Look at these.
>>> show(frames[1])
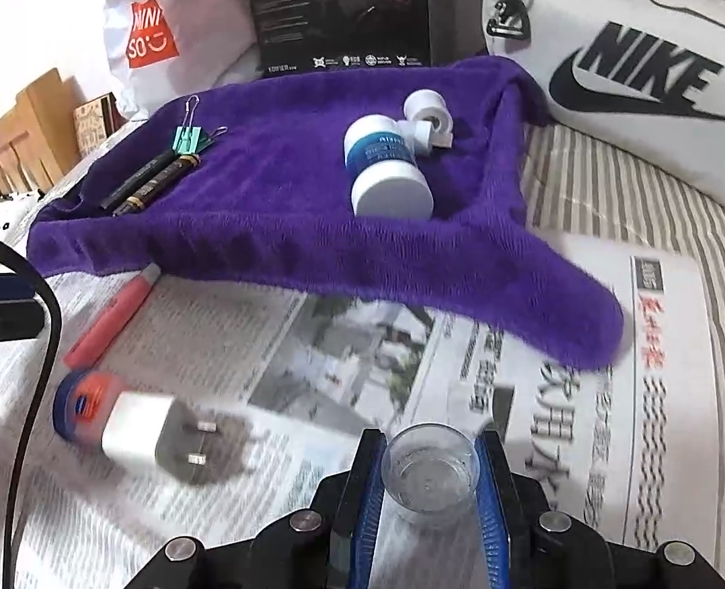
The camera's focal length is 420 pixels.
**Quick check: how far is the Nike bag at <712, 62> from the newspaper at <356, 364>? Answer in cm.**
26.3

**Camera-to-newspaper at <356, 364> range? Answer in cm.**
15.8

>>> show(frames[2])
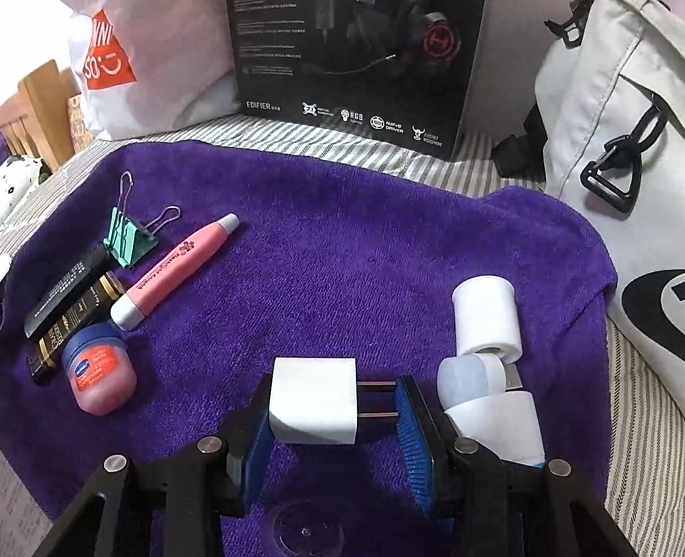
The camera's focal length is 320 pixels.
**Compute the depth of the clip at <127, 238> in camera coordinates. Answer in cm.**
16.1

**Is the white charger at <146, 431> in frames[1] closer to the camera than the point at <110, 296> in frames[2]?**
Yes.

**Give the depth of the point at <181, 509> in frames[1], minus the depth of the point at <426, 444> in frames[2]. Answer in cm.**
4.8

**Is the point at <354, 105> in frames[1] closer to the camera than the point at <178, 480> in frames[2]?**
No.

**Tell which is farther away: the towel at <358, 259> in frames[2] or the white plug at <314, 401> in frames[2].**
towel

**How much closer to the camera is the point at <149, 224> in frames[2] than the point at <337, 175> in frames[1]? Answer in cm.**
6.2

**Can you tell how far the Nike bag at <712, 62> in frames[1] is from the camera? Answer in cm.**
14.9

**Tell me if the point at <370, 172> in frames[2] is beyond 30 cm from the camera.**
No.

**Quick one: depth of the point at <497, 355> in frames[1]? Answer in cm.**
14.8

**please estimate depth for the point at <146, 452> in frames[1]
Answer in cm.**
11.8

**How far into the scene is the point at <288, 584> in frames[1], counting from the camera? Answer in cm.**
5.6

